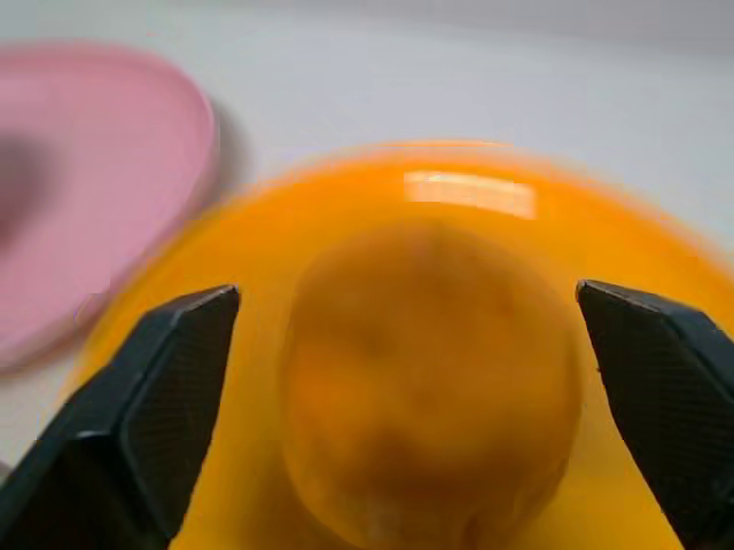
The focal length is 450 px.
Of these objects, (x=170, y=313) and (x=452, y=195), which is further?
(x=452, y=195)

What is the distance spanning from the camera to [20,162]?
0.661 feet

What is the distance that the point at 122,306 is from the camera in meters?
0.14

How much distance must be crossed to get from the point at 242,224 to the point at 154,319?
9.2cm

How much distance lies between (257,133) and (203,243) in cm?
7.8

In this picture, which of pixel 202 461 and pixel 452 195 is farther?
pixel 452 195

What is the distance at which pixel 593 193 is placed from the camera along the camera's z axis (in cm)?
16.5

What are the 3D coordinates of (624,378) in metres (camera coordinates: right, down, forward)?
(0.048, 0.019, 0.082)

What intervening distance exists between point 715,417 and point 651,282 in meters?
0.10

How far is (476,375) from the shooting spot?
0.10 metres

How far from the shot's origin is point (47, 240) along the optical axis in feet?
0.56

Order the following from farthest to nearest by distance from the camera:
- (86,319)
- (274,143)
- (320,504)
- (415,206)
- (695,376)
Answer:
(274,143) → (415,206) → (86,319) → (320,504) → (695,376)

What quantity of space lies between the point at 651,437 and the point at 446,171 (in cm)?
12.4

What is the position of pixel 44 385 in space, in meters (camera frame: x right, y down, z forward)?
(-0.095, 0.033, 0.134)

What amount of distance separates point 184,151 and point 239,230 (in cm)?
5.8

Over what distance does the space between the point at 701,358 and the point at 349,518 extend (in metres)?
0.07

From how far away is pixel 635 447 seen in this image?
0.257 ft

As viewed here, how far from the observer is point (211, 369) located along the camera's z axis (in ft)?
0.28

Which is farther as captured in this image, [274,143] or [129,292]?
[274,143]

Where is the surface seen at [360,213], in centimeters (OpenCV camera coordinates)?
(0.0, -2.3, 16.9)

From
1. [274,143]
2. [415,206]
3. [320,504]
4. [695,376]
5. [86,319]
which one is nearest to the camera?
[695,376]

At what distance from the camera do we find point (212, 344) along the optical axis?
8.5 cm

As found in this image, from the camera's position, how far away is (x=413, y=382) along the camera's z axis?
97mm
